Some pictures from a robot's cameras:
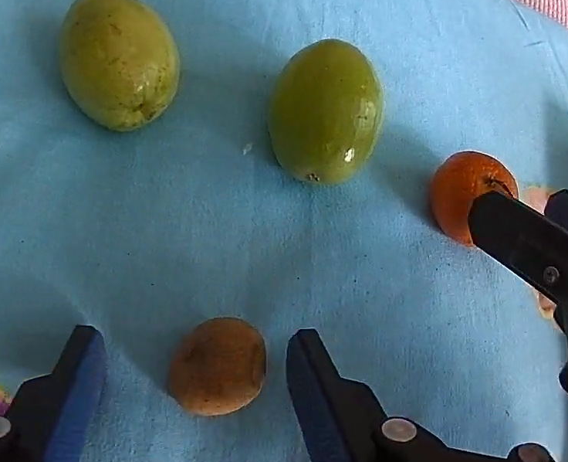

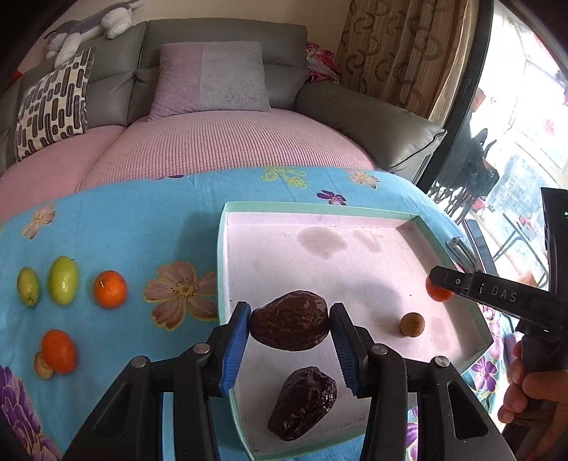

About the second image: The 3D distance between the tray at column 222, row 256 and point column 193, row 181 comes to eighteen centimetres.
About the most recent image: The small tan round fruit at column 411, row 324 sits seventeen centimetres from the camera.
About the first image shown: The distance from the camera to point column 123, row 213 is thirteen centimetres.
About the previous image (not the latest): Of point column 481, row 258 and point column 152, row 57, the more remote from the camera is point column 481, row 258.
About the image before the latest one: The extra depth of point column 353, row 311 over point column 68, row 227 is two centimetres.
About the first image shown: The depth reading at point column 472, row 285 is seventeen centimetres.
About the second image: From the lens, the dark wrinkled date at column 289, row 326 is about eleven centimetres away.
